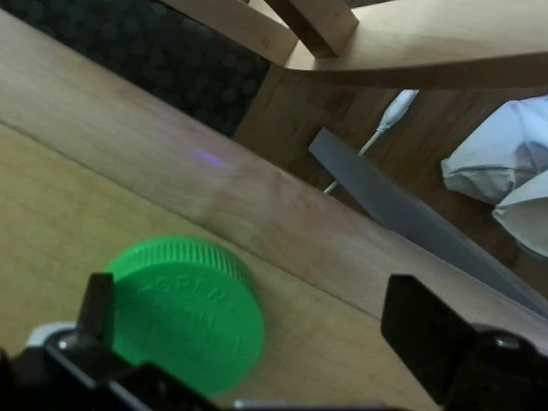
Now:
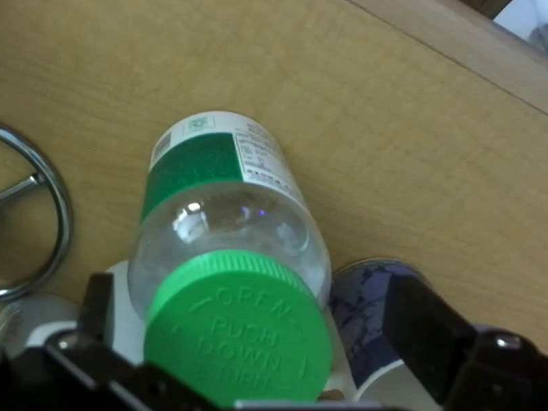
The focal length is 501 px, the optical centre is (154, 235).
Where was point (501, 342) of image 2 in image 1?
on the gripper
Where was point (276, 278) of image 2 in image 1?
moved
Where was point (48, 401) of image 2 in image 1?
on the gripper
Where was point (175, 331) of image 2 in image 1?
moved
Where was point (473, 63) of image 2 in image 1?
hidden
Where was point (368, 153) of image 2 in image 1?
out of view
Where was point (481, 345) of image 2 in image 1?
on the gripper
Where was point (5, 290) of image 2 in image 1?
out of view
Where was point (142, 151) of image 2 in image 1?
out of view
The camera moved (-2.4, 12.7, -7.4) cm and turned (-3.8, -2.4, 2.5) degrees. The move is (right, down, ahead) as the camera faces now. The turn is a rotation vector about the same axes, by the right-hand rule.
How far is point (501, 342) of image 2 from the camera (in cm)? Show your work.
Same point in image 1: it moves with the camera, so can't triangulate
Depth: about 11.4 cm
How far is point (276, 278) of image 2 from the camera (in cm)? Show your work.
Same point in image 1: it moved, so can't triangulate
Depth: about 14.8 cm
